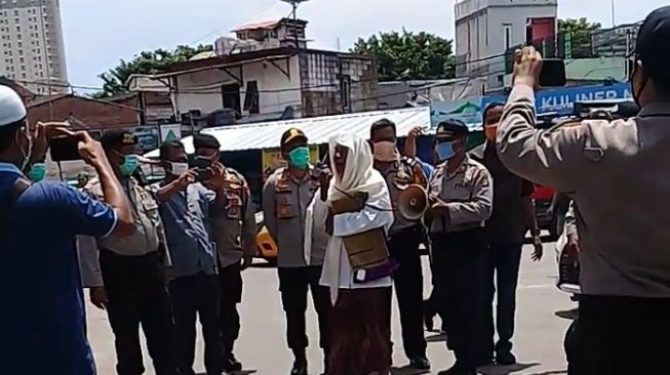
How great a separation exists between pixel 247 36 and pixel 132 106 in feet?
21.2

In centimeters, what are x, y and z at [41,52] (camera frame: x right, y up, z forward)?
(-1248, 574, 3416)

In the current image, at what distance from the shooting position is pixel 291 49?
32.1 metres

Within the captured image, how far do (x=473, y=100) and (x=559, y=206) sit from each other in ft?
47.2

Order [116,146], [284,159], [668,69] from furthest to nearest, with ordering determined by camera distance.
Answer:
[284,159], [116,146], [668,69]

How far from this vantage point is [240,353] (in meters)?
6.98

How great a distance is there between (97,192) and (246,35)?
35.5 metres

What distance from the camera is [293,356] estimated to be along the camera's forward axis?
6.39 meters

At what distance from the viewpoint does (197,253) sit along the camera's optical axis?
5742 millimetres

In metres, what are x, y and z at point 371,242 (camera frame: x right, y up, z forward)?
(0.24, -0.36, 5.20)

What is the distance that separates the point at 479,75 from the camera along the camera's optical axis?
4009 cm

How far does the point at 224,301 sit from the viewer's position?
21.1 feet

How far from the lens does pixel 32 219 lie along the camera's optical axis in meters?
2.50

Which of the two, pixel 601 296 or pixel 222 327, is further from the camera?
pixel 222 327

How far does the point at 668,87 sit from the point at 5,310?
2.10m

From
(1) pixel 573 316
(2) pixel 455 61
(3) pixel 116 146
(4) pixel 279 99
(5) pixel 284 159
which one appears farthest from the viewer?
(2) pixel 455 61

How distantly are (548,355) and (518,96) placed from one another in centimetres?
423

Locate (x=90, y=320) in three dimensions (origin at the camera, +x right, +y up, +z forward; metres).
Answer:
(-2.77, -1.51, 9.10)

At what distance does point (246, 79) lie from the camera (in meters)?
33.5

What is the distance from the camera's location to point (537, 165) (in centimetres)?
228

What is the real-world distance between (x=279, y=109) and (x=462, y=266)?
90.4 feet

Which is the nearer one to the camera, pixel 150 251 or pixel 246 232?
pixel 150 251

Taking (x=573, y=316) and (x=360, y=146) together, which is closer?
(x=360, y=146)
